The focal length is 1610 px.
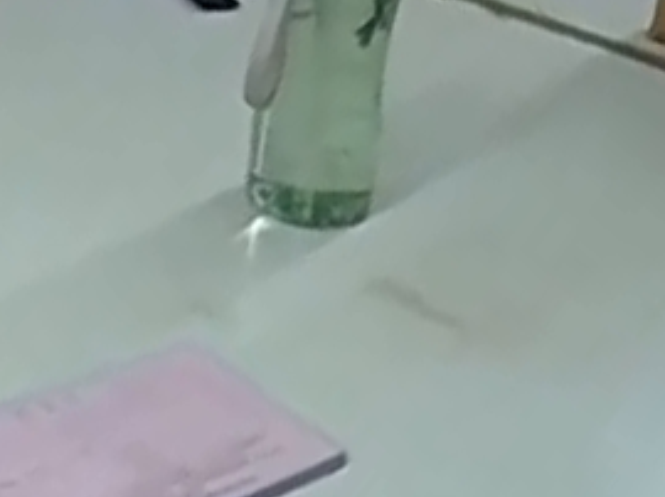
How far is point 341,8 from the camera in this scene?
0.825 meters

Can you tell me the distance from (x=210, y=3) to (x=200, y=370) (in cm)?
47.1

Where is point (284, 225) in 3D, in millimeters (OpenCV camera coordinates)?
(-26, -13, 878)

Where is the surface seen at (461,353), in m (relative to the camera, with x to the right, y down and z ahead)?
(0.063, 0.051, 0.789)

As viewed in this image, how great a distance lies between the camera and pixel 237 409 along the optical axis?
701mm

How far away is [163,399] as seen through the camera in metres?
0.695

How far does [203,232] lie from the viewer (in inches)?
34.29

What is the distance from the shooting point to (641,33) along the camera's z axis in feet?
3.846

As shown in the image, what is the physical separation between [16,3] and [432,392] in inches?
18.21

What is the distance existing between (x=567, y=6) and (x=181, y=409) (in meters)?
0.705

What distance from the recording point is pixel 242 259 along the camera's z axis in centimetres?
87.0

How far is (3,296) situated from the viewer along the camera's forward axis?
32.81 inches

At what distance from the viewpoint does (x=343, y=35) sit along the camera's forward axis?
84.0 cm

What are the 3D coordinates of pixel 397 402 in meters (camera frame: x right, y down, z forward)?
(0.031, 0.074, 0.774)

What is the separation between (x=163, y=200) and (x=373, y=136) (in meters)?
0.119

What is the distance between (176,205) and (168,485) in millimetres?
259

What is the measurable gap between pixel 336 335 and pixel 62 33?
1.157ft

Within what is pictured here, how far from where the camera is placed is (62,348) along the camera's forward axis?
83.1 centimetres
